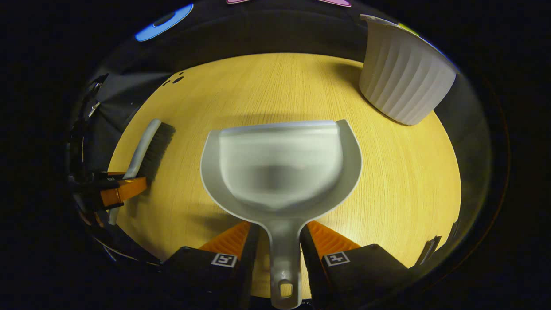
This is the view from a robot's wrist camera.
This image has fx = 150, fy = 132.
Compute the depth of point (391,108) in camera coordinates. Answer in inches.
~7.4 in.
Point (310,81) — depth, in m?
~0.266 m.
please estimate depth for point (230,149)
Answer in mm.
~182 mm.
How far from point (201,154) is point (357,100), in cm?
~31.2 cm.
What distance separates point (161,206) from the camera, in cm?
~16.4 cm.
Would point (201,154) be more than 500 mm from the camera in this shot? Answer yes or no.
No.
